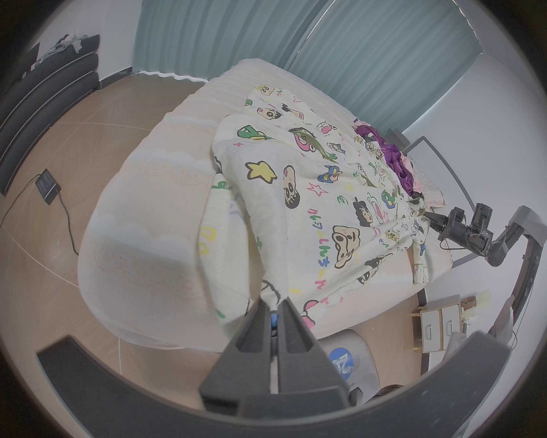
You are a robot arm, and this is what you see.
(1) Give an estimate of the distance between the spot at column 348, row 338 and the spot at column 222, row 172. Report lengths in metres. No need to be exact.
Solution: 0.45 metres
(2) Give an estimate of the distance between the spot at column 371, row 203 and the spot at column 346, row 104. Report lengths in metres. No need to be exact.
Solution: 1.80 metres
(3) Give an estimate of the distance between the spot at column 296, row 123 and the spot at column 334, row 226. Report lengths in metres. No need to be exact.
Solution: 0.20 metres
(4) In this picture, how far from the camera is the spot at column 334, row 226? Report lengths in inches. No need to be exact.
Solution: 6 inches
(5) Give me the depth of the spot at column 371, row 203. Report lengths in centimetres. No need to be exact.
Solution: 21 centimetres
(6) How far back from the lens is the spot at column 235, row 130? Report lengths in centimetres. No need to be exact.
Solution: 14 centimetres
